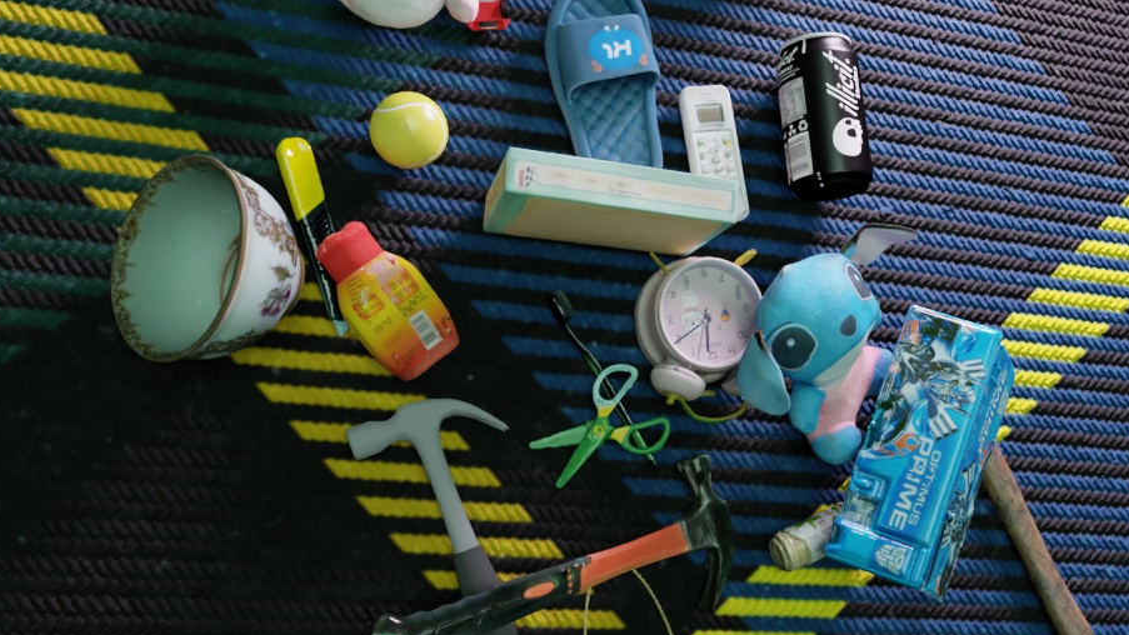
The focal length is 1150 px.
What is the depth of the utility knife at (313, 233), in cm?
97.1
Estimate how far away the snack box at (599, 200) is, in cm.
98.8
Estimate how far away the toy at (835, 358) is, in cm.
103.4
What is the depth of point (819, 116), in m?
1.060
